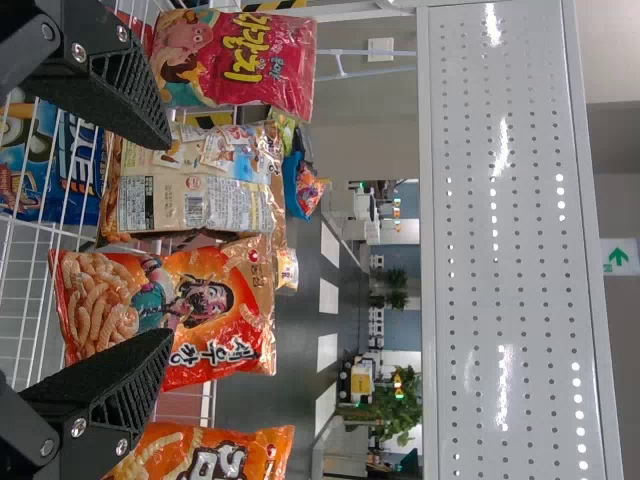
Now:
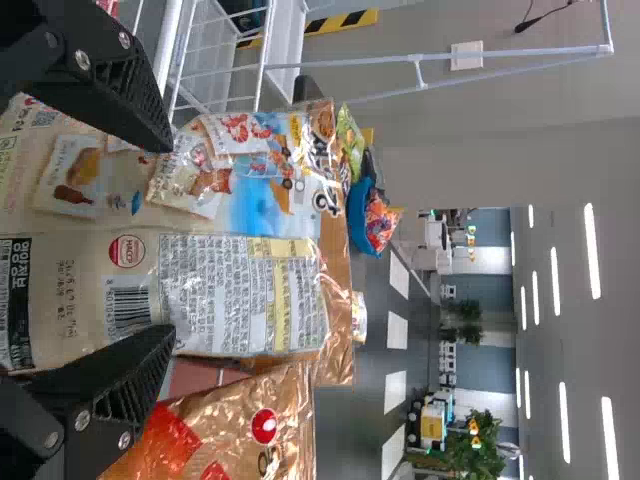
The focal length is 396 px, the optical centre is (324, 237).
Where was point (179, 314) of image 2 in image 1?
[214, 209]
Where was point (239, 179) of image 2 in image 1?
[237, 155]
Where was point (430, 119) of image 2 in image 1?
[351, 104]
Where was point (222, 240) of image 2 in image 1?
[230, 181]
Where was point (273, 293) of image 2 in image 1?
[251, 205]
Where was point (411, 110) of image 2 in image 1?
[335, 95]
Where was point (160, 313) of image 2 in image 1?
[206, 208]
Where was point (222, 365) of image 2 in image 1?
[229, 235]
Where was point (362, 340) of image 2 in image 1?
[294, 288]
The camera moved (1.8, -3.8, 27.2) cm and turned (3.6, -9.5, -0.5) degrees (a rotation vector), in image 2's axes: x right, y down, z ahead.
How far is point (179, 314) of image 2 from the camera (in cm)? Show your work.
Same point in image 1: (214, 209)
Lens distortion: small
Without the rotation = (214, 209) rotated by (-3.6, 9.5, 0.5) degrees = (283, 234)
Shift in x = 283 - 179 = 104 px
Pixels from centre = 283 - 324 = -41 px
Depth = (focal length · move right - pixels from centre · move ahead) / shift = (396 · 1.8 - (-41) · 27.2) / 104 = (712.8 - (-1115.2)) / 104 = 1828 / 104 = 17.6 cm
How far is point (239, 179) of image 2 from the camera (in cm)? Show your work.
Same point in image 1: (237, 155)
Lens distortion: small
Without the rotation = (237, 155) rotated by (-3.6, 9.5, 0.5) degrees = (305, 182)
Shift in x = 305 - 239 = 66 px
Pixels from centre = 305 - 324 = -19 px
Depth = (focal length · move right - pixels from centre · move ahead) / shift = (396 · 1.8 - (-19) · 27.2) / 66 = (712.8 - (-516.8)) / 66 = 1229.6 / 66 = 18.6 cm
